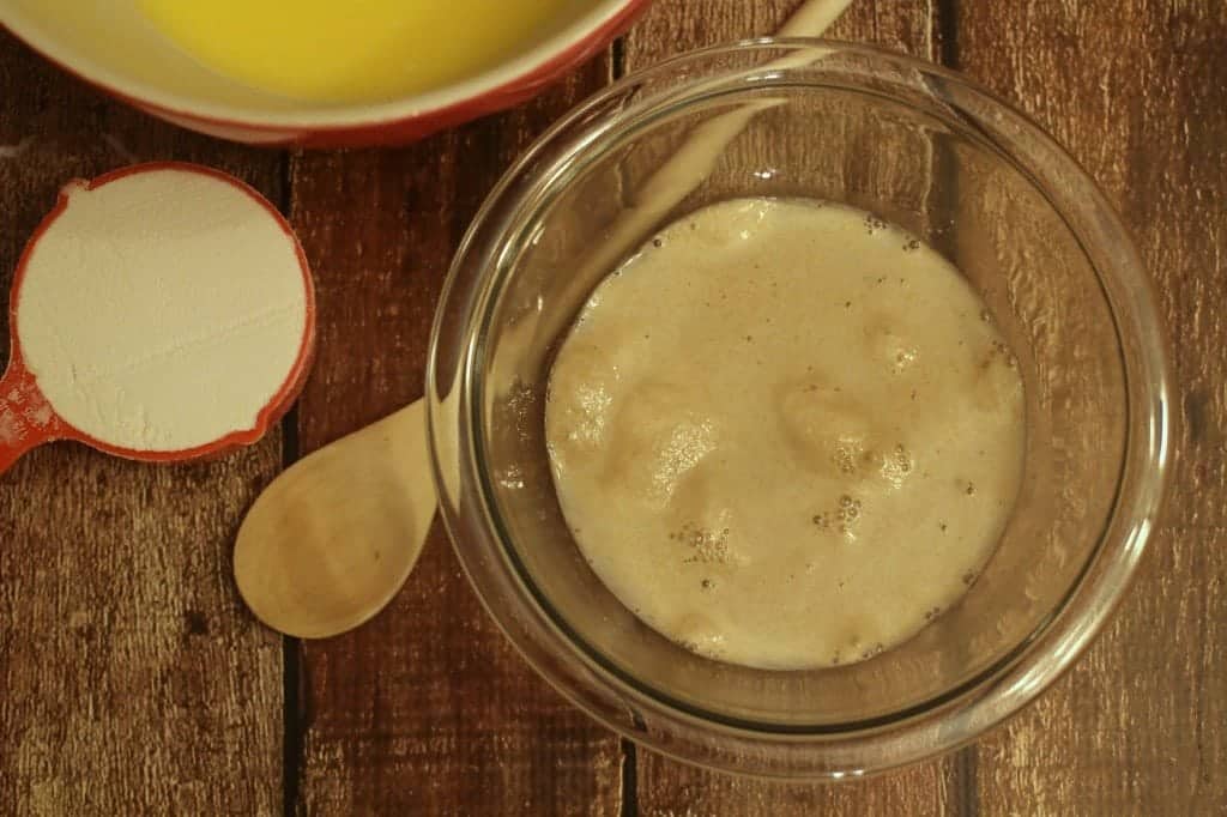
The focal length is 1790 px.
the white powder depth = 0.46m
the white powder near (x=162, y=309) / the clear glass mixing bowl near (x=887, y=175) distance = 0.19m
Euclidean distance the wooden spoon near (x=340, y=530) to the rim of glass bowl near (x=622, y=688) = 0.09m
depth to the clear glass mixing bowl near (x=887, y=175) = 0.46m
